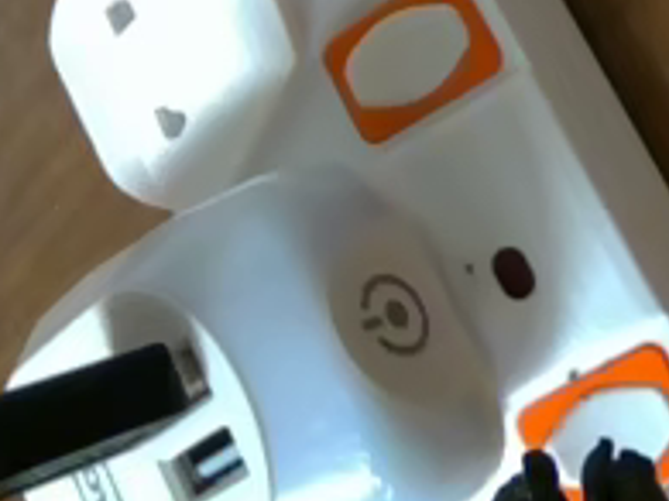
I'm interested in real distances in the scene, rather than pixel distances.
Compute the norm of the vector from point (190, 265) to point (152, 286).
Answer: 0.6 centimetres
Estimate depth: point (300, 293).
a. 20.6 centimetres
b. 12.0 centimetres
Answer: b
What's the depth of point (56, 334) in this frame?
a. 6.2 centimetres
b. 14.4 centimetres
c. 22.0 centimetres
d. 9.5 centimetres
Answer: b
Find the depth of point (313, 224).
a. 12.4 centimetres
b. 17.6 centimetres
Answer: a
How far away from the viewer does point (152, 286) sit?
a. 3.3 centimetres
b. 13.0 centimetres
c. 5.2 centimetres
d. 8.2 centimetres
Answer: b
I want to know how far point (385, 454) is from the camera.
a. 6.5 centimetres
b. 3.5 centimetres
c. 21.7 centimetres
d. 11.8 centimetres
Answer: d
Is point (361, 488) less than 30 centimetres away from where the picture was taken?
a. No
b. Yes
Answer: b
